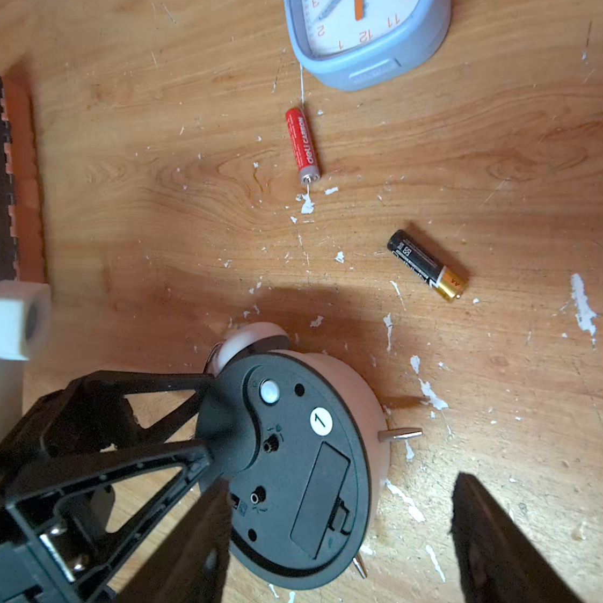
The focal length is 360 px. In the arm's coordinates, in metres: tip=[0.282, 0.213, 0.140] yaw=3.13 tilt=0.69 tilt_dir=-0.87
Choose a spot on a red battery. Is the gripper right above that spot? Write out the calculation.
Red battery: at (309, 169)
Going straight down, the gripper lands at: (453, 394)
Error right in the picture ≈ -0.090 m
Error up in the picture ≈ 0.131 m
Picture right, in the arm's axes = (cos(yaw), sin(yaw)) = (cos(3.13), sin(3.13)) = (-1.000, 0.012)
Picture up, in the arm's axes = (-sin(yaw), cos(yaw)) = (-0.012, -1.000)
Move = error right · picture right + error up · picture up = -0.090 · (-1.000, 0.012) + 0.131 · (-0.012, -1.000) = (0.088, -0.132) m
Target = tip + move = (0.282, 0.213) + (0.088, -0.132) = (0.370, 0.081) m
Length of the move = √(0.088² + (-0.132)²) = 0.159 m
Lined up (within 0.02 m)? 0.159 ≥ 0.02, so no
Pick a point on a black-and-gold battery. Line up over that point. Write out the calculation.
Black-and-gold battery: at (444, 281)
Going straight down, the gripper lands at: (453, 394)
Error right in the picture ≈ -0.001 m
Error up in the picture ≈ 0.060 m
Picture right, in the arm's axes = (cos(yaw), sin(yaw)) = (cos(3.13), sin(3.13)) = (-1.000, 0.012)
Picture up, in the arm's axes = (-sin(yaw), cos(yaw)) = (-0.012, -1.000)
Move = error right · picture right + error up · picture up = -0.001 · (-1.000, 0.012) + 0.060 · (-0.012, -1.000) = (0.000, -0.060) m
Target = tip + move = (0.282, 0.213) + (0.000, -0.060) = (0.282, 0.153) m
Length of the move = √(0.000² + (-0.060)²) = 0.060 m
Lined up before moving (within 0.02 m)? 0.060 ≥ 0.02, so no
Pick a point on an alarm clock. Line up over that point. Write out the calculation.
Alarm clock: at (369, 26)
Going straight down, the gripper lands at: (453, 394)
Error right in the picture ≈ -0.036 m
Error up in the picture ≈ 0.192 m
Picture right, in the arm's axes = (cos(yaw), sin(yaw)) = (cos(3.13), sin(3.13)) = (-1.000, 0.012)
Picture up, in the arm's axes = (-sin(yaw), cos(yaw)) = (-0.012, -1.000)
Move = error right · picture right + error up · picture up = -0.036 · (-1.000, 0.012) + 0.192 · (-0.012, -1.000) = (0.034, -0.192) m
Target = tip + move = (0.282, 0.213) + (0.034, -0.192) = (0.316, 0.021) m
Length of the move = √(0.034² + (-0.192)²) = 0.195 m
Lined up before moving (within 0.02 m)? 0.195 ≥ 0.02, so no
